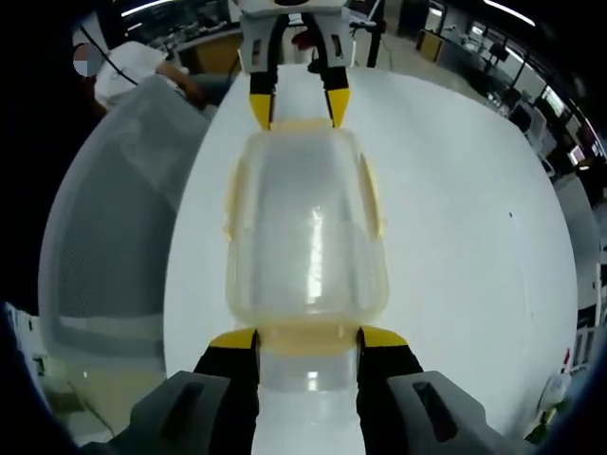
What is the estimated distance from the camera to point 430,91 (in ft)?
1.292

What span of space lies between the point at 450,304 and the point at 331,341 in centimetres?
18.5

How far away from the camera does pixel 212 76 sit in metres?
0.747

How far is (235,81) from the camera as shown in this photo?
0.391 metres

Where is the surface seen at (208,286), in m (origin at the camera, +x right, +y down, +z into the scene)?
(-0.116, 0.062, 0.209)

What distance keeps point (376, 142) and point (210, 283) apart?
31.5 centimetres

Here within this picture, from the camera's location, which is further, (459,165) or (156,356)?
(459,165)

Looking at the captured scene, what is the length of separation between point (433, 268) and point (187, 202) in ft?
1.135

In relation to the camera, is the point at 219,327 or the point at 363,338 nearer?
the point at 363,338

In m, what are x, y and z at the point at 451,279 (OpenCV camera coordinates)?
(0.188, 0.059, 0.207)

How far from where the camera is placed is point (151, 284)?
212 millimetres

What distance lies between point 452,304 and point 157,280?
15.85 inches

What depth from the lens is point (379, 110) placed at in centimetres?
32.7

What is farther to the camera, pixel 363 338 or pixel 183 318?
pixel 183 318

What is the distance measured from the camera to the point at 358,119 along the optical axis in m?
0.311

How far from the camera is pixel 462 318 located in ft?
0.612

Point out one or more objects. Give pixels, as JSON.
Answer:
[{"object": "chair", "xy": [109, 227]}]

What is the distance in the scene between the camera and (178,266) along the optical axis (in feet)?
0.714
